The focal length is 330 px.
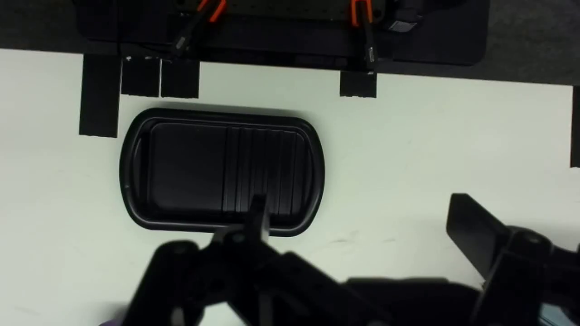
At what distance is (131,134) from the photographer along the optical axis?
0.418m

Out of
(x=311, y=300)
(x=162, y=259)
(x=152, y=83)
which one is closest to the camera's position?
(x=311, y=300)

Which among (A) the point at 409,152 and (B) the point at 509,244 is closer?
(B) the point at 509,244

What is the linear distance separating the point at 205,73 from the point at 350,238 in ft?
0.977

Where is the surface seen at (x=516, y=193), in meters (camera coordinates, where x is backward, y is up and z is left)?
(-0.465, -0.041, -0.314)

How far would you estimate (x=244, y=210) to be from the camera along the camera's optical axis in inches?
17.71

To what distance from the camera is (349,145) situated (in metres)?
0.454

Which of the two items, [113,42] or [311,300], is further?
[113,42]

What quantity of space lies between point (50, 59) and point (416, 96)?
1.602 feet

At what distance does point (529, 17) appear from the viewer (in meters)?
1.075

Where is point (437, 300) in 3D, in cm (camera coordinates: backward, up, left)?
(-8.8, -3.6, -3.9)

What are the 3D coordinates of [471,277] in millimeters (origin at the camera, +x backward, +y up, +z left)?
(-468, -159, -253)

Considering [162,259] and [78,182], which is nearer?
[162,259]

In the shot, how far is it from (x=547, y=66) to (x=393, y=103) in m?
0.967

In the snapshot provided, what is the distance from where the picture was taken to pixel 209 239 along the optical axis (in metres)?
0.452

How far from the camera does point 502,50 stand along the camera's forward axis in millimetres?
1078

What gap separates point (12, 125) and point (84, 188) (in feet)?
0.404

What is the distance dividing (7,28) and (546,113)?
1318 mm

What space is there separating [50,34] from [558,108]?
47.75 inches

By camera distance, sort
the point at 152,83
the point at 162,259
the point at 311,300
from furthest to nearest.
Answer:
1. the point at 152,83
2. the point at 162,259
3. the point at 311,300

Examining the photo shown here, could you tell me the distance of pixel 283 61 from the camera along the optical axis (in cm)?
45.5

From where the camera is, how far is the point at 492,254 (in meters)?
0.125

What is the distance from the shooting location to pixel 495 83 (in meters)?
0.457
